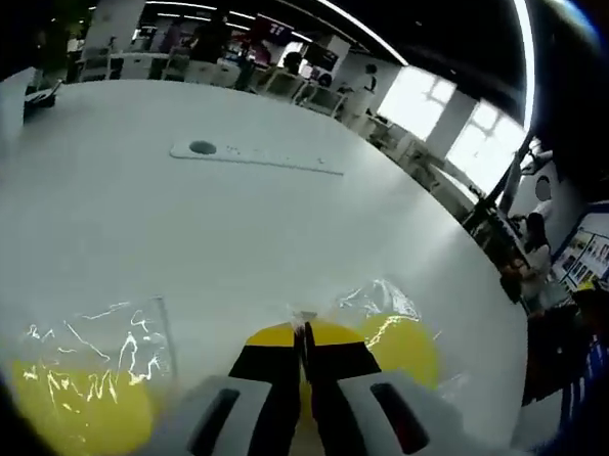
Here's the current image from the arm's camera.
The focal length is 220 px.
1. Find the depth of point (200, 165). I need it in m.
0.233 m
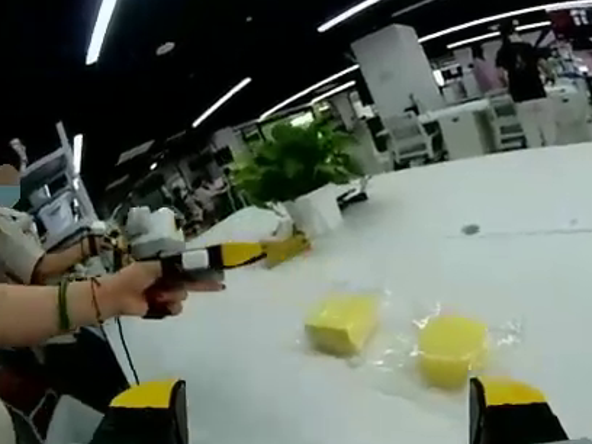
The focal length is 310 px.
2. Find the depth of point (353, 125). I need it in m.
5.336 m
